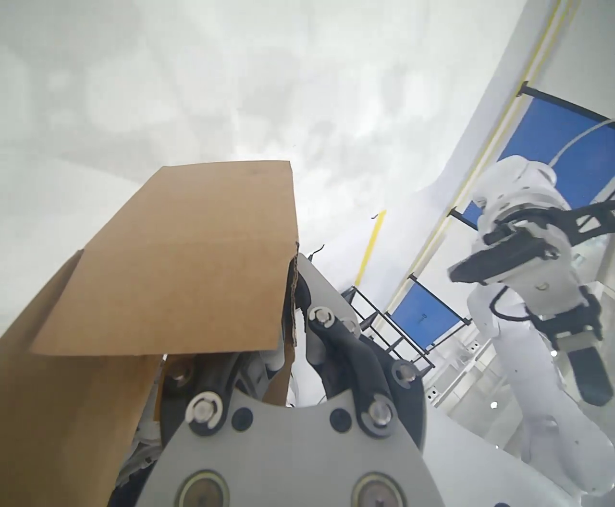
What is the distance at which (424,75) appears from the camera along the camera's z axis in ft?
0.998

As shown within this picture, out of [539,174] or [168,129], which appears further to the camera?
[539,174]

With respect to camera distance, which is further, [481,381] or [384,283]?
[481,381]

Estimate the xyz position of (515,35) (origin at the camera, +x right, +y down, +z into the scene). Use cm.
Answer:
(161.9, -162.3, 142.8)

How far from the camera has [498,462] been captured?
289 mm

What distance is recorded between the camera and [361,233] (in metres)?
1.967

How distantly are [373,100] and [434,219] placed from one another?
3.189 m

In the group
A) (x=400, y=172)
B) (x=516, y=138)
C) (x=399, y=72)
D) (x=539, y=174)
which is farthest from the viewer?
(x=516, y=138)

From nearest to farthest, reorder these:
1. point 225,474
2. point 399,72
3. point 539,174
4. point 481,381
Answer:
point 225,474 → point 539,174 → point 399,72 → point 481,381

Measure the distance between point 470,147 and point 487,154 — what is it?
0.587 meters

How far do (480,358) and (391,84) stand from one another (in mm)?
5855

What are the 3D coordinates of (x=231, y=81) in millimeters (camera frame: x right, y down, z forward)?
(-50, -141, 178)

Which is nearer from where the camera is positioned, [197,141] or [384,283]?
[197,141]

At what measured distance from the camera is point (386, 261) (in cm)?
287.2

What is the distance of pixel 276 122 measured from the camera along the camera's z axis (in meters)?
0.225

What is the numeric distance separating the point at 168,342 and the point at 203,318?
0.037 feet

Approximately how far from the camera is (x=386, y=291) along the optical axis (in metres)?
3.933

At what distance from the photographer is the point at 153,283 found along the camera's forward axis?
0.076 meters

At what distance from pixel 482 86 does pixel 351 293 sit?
93.40 inches

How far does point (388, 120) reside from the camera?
1.064 ft

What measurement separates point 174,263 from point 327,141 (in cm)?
26.5

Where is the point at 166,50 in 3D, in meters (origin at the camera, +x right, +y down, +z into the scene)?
(-0.085, -0.137, 0.142)

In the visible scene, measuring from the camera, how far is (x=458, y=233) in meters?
3.296
